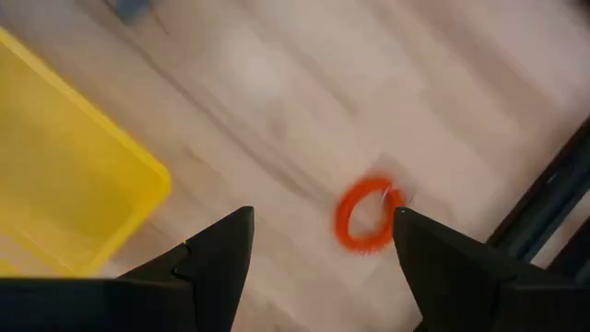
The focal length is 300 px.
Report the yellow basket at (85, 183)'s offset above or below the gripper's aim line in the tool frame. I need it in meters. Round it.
Go 0.02 meters down.
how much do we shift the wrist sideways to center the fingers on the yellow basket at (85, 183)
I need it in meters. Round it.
Maybe 0.14 meters left.
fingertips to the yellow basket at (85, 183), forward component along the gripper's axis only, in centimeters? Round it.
About 8 centimeters, forward only.
